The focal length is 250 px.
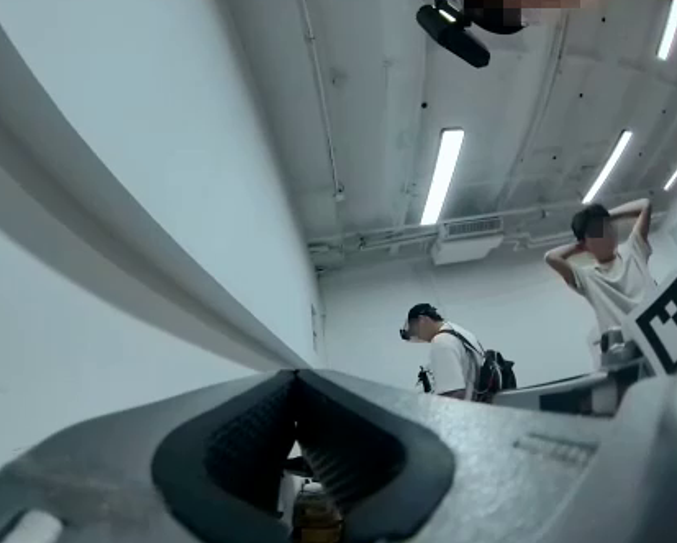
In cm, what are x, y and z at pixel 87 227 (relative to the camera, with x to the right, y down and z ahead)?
(-55.2, -8.7, 37.0)

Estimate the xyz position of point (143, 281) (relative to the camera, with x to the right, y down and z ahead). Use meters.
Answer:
(-0.537, 0.040, 0.556)

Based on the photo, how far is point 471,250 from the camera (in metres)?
3.597

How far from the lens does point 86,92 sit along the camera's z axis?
217 mm

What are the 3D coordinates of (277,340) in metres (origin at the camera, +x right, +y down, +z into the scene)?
(-0.335, 0.399, 1.365)

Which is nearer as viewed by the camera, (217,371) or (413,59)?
(217,371)

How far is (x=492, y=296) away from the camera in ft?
12.042

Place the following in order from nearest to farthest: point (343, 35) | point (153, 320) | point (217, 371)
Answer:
point (153, 320) → point (217, 371) → point (343, 35)

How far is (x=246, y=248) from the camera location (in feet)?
3.238

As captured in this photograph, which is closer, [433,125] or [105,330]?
[105,330]

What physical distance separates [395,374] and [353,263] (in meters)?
1.797

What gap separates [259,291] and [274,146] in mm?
1421

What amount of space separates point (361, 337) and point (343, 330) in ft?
0.894

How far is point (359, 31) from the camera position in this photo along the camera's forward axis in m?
1.416

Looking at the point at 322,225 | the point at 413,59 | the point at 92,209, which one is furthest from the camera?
the point at 322,225

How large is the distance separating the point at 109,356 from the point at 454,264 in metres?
4.286

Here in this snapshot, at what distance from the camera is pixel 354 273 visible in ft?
13.191

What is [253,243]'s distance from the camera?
1090 mm

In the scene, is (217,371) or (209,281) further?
(217,371)

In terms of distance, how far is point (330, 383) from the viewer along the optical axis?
9.8cm

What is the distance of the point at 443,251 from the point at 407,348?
4.724 feet

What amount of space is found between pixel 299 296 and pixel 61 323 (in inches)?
73.08

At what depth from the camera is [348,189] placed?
2789 millimetres
